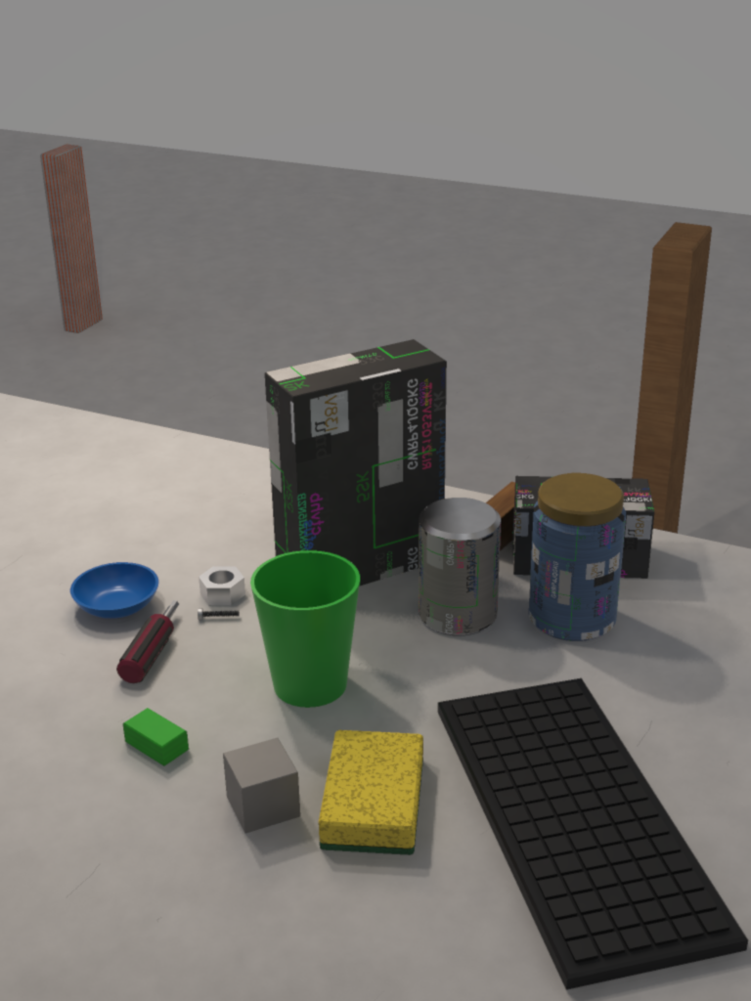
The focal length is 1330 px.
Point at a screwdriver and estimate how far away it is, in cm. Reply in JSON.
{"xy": [147, 646], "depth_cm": 118.0}
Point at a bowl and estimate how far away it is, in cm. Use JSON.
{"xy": [114, 589], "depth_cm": 129.7}
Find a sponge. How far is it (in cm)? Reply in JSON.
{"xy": [372, 793], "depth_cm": 100.5}
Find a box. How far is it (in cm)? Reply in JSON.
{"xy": [358, 455], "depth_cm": 123.4}
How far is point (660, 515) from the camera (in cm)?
285.2
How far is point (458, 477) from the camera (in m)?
3.48
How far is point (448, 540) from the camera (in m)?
1.18
